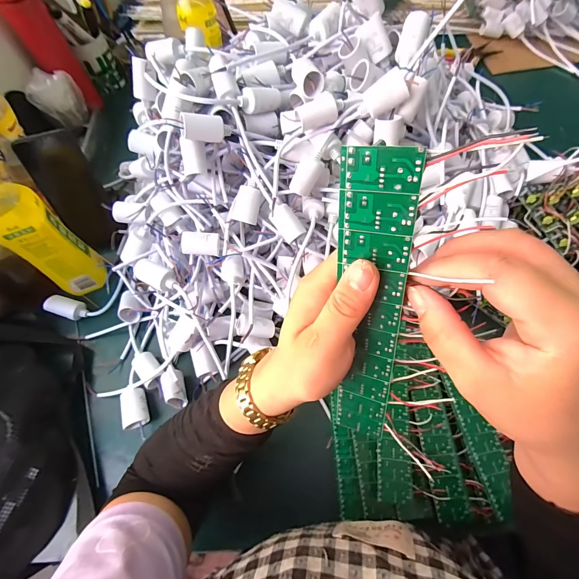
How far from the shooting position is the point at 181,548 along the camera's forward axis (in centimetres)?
25.6

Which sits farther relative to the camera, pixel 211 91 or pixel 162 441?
pixel 211 91

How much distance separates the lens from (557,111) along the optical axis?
2.961 ft

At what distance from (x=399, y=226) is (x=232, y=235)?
277mm

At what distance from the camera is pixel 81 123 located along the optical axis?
61.5 centimetres

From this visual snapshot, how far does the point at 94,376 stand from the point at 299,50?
0.51 meters

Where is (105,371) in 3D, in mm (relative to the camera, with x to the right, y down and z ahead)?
(-255, 115, 450)

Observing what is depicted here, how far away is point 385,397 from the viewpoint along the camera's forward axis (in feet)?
0.69

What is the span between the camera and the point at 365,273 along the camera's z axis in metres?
0.16

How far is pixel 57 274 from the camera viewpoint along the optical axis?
1.459 feet

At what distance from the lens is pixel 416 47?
0.34 metres

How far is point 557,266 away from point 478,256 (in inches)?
1.40

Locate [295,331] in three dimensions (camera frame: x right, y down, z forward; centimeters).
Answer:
(0.4, 2.4, 17.8)

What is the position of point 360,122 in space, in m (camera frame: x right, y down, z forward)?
(0.085, -0.197, 0.371)

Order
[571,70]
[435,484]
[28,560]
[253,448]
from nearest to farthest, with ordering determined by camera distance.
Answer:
1. [253,448]
2. [435,484]
3. [28,560]
4. [571,70]

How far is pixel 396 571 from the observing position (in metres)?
0.21

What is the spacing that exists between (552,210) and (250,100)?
414 mm

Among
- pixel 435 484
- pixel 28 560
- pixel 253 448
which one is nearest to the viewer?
pixel 253 448

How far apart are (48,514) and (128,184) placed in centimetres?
52.2

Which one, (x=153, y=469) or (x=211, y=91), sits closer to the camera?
(x=153, y=469)

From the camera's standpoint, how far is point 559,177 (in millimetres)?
410

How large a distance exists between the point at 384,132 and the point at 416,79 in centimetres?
6.2
